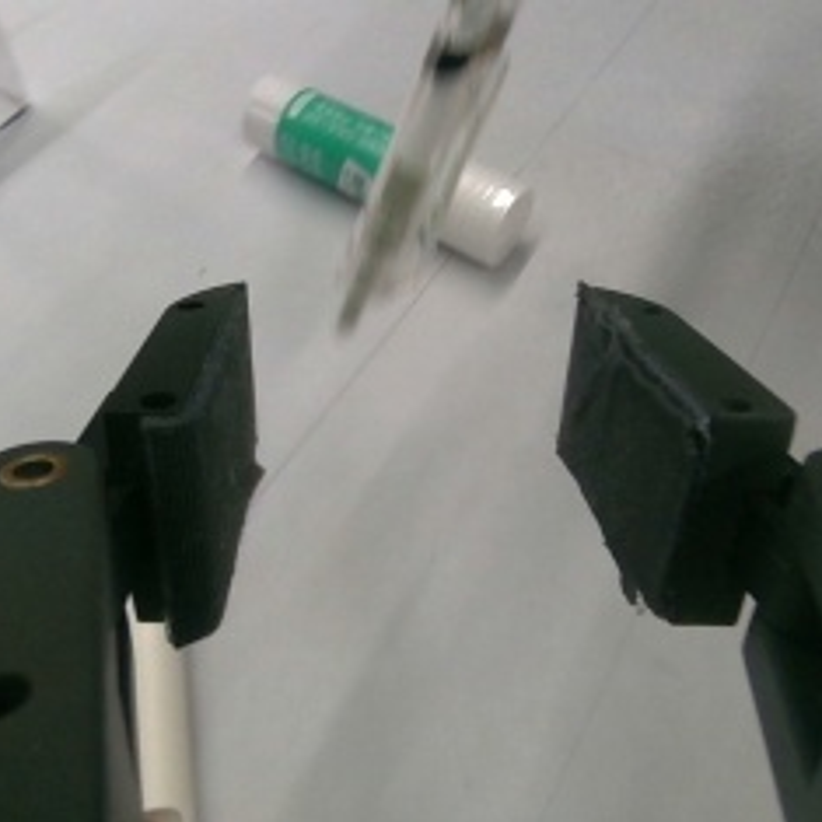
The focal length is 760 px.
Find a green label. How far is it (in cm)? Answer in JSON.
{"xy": [330, 141], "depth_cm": 23.1}
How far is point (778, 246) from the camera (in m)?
0.24
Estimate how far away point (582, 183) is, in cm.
25.2
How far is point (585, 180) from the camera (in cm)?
25.4
